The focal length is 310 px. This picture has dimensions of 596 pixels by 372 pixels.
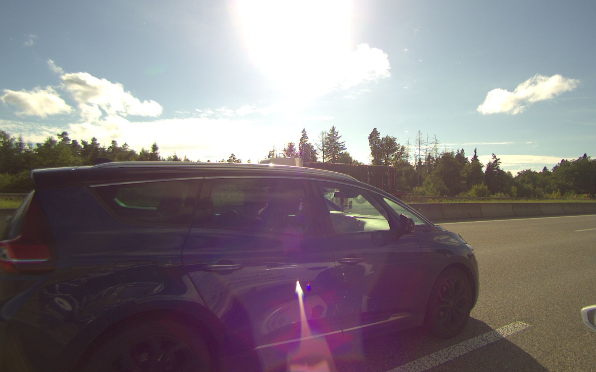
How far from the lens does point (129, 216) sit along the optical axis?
8.60 ft

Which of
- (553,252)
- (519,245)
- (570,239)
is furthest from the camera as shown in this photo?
(570,239)

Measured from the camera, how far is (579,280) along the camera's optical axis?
16.8 feet

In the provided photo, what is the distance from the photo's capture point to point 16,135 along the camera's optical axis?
56684 mm

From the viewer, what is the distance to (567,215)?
18.2 metres

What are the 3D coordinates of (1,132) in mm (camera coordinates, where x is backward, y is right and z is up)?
(-64264, -62785, 11242)

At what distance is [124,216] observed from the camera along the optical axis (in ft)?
8.61

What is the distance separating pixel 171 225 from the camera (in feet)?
5.90

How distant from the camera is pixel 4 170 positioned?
5017cm

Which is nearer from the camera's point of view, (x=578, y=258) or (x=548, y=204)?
(x=578, y=258)

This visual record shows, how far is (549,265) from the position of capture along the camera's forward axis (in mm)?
6084

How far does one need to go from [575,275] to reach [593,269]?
0.83m

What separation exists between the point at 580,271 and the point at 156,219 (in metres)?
7.21

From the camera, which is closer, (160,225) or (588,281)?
(160,225)

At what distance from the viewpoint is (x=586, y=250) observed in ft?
25.2

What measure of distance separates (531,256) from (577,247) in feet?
8.19

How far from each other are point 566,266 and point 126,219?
7695mm

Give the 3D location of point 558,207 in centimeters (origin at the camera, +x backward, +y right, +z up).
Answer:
(-2278, 1927, -140)

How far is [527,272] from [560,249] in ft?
10.9

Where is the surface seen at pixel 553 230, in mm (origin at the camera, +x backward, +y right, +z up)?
(-11334, 9409, -1509)

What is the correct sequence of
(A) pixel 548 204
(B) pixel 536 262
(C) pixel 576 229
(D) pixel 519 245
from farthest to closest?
(A) pixel 548 204, (C) pixel 576 229, (D) pixel 519 245, (B) pixel 536 262

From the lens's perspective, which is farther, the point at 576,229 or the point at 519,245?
the point at 576,229

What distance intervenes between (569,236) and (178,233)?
12.6 m
